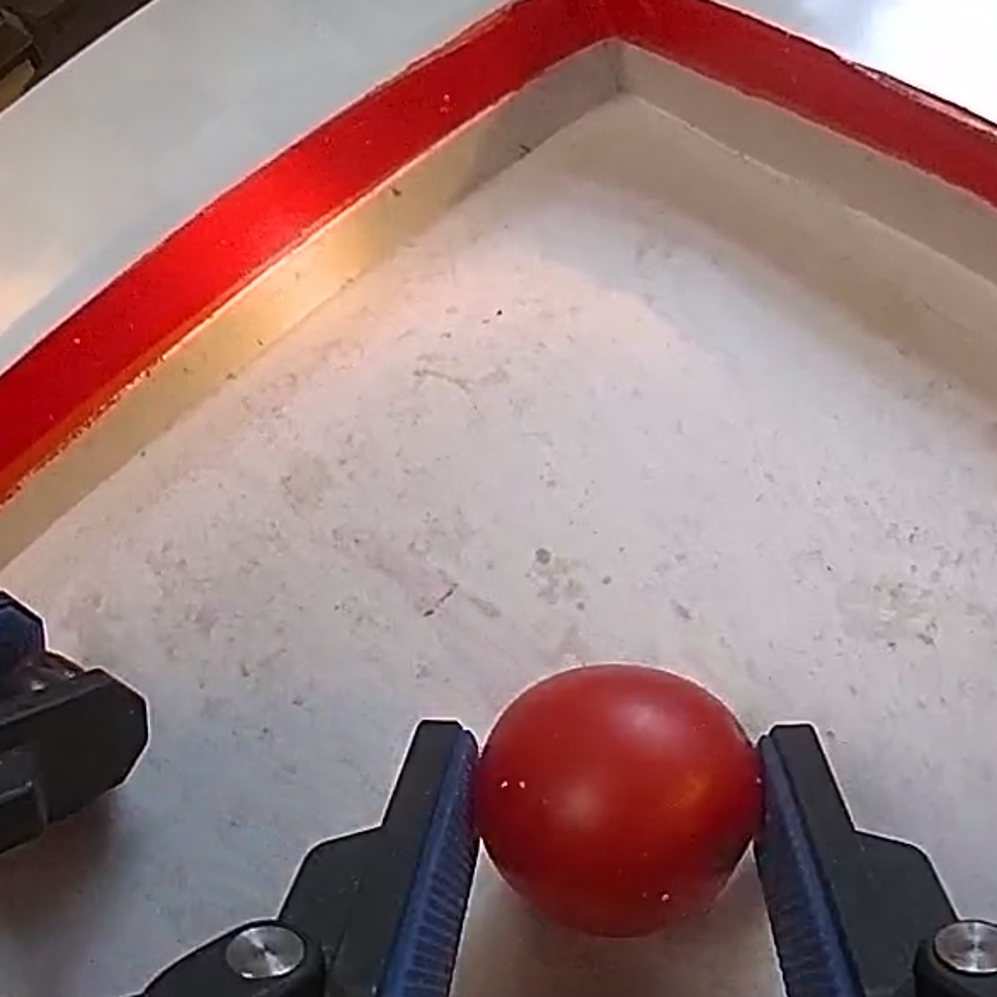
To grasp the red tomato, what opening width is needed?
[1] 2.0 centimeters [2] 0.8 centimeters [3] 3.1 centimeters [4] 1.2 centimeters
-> 3
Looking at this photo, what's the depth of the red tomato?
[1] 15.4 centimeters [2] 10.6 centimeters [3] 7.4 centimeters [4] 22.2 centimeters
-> 2
